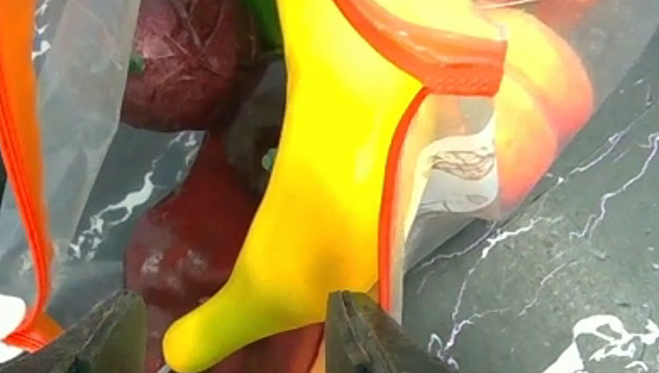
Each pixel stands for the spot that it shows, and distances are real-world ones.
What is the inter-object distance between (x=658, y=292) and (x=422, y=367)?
0.260 m

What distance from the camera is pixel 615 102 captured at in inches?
13.46

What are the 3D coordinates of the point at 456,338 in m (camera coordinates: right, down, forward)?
(0.057, 0.069, 0.334)

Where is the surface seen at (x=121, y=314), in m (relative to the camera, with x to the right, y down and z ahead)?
(-0.038, 0.023, 0.129)

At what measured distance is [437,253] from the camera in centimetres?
34.3

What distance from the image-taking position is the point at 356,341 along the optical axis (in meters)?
0.115

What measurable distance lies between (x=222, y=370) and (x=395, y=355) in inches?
3.47

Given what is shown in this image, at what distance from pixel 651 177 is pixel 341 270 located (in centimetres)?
22.0

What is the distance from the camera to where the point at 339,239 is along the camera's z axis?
16.3 centimetres

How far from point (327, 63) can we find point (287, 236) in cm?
3.9

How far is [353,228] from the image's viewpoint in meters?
0.162

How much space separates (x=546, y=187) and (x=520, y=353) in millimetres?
75

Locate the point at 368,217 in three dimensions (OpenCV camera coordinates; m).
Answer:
(0.008, 0.007, 0.161)

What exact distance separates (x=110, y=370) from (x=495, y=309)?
0.243 metres

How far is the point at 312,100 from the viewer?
16.2 cm

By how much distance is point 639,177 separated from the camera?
33.5 centimetres

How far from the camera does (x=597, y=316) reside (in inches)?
12.87

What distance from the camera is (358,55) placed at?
0.157 metres
